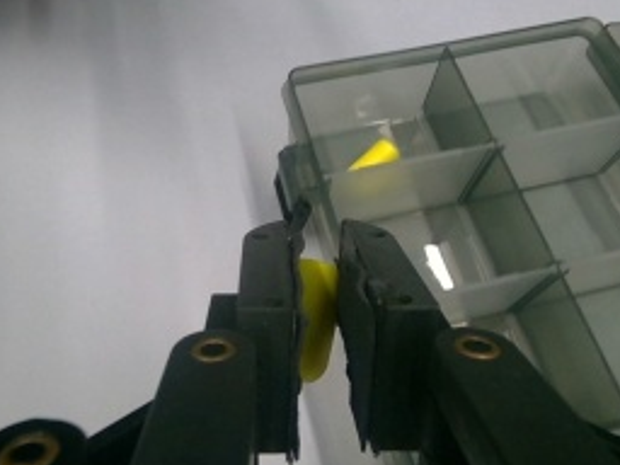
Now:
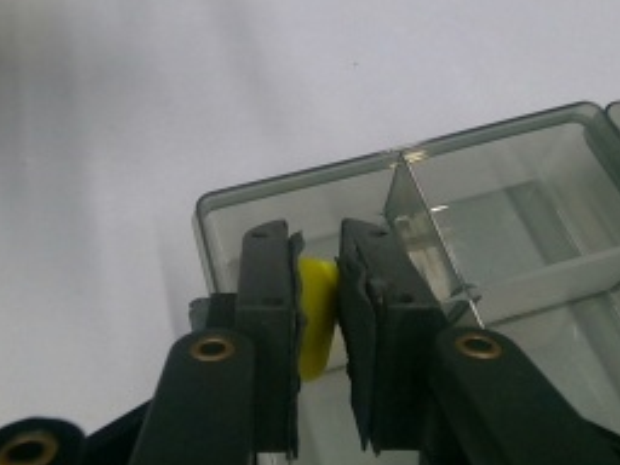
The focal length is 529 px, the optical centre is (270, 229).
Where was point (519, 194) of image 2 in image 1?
[531, 103]
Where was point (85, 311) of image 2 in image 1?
[179, 175]
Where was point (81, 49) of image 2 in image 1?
out of view
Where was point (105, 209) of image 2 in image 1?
[190, 100]
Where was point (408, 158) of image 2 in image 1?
[450, 54]
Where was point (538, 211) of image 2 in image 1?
[546, 116]
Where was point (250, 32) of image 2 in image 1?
out of view
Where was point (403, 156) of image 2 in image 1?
[446, 51]
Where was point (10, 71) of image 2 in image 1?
out of view
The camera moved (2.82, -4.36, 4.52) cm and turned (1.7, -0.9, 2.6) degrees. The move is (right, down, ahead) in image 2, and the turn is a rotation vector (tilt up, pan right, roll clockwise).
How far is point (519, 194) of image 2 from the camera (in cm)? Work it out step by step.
Same point in image 1: (531, 103)
Lens distortion: small
Without the rotation = (531, 103) rotated by (-1.7, 0.9, -2.6) degrees = (534, 107)
Disparity in y = 107 - 194 = -87 px
Pixels from centre = 107 - 229 = -122 px
Depth = (focal length * move down - pixels from centre * move ahead) / disparity = (529 * (-4.36) - (-122) * 4.52) / (-87) = (-2306.44 - (-551.44)) / (-87) = -1755 / (-87) = 20.2 cm
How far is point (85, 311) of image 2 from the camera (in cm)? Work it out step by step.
Same point in image 1: (179, 175)
Lens distortion: small
Without the rotation = (179, 175) rotated by (-1.7, 0.9, -2.6) degrees = (186, 195)
Disparity in y = 195 - 311 = -116 px
Pixels from centre = 195 - 229 = -34 px
Depth = (focal length * move down - pixels from centre * move ahead) / disparity = (529 * (-4.36) - (-34) * 4.52) / (-116) = (-2306.44 - (-153.68)) / (-116) = -2152.76 / (-116) = 18.6 cm
